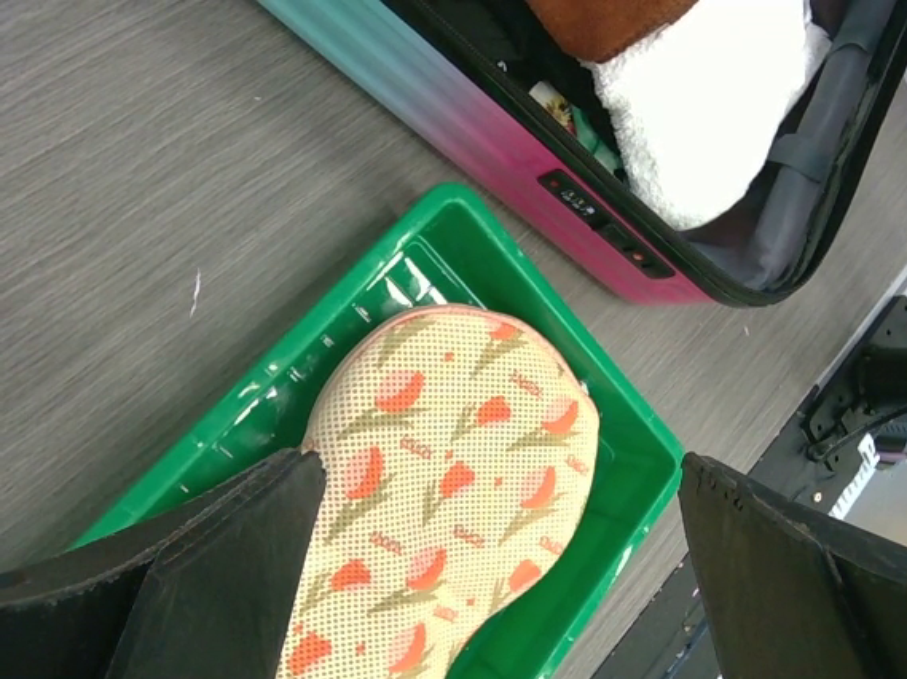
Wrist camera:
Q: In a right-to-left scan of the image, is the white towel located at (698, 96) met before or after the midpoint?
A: Before.
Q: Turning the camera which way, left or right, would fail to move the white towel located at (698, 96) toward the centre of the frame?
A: Left.
